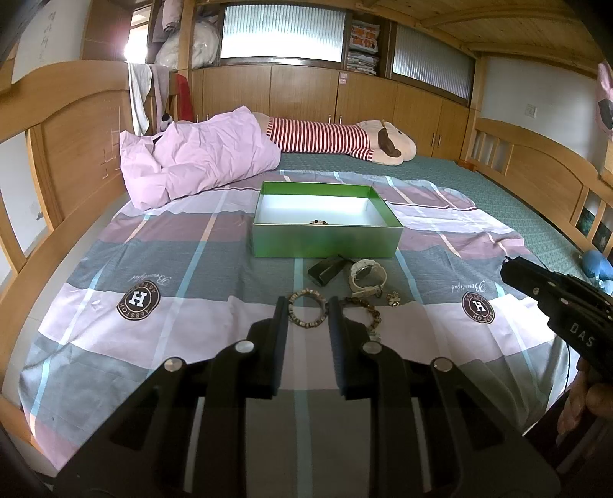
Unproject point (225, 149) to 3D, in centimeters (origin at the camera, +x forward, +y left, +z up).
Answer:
(66.6, 25.4, 29.1)

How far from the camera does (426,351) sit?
0.909ft

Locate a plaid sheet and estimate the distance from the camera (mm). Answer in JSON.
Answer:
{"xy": [153, 337], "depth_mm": 257}

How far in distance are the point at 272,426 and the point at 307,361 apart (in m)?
0.096

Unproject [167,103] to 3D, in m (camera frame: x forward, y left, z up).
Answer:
(0.750, 0.597, 0.600)

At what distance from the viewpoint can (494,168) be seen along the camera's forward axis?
117.7cm

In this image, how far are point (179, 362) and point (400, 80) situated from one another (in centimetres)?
166.2

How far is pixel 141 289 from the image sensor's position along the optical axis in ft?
1.048

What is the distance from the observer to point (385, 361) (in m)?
0.069

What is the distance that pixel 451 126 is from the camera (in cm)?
131.5

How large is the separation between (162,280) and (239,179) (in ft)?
1.496

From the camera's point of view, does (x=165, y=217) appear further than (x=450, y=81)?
No

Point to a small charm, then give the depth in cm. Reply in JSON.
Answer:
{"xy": [392, 299], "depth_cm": 35.4}

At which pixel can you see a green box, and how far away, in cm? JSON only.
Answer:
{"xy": [326, 239], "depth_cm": 40.8}

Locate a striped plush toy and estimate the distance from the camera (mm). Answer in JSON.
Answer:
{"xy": [345, 139], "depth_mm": 1073}

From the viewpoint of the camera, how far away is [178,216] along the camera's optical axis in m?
0.525

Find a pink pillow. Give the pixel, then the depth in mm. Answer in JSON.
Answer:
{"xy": [199, 161], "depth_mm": 614}

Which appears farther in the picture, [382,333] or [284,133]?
[284,133]

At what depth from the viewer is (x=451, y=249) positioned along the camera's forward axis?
1.611 feet

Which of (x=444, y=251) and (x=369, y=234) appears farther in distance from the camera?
(x=444, y=251)

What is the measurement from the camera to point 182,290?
1.113 feet

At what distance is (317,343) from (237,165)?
58.7 centimetres

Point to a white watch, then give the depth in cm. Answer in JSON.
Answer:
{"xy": [365, 274], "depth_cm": 39.7}
